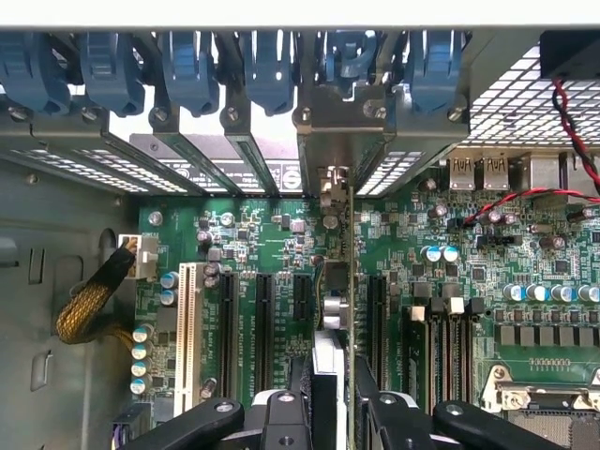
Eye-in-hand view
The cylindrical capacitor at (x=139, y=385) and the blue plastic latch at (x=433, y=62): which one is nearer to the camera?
The blue plastic latch
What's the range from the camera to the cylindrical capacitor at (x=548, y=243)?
20 cm
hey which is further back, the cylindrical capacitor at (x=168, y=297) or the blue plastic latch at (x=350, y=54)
The cylindrical capacitor
